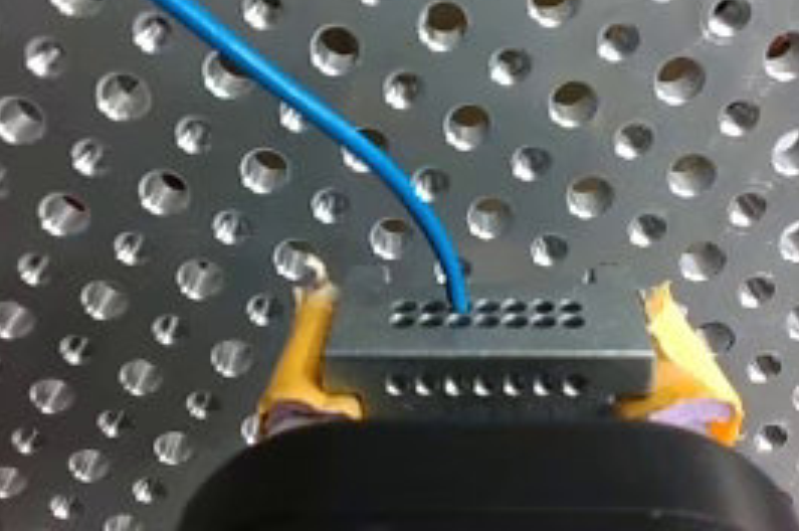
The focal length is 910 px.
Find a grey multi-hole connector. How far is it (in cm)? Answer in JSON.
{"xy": [547, 354], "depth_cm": 11.2}
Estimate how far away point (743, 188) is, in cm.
17.9
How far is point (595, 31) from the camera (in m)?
0.164
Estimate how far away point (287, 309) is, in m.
0.188
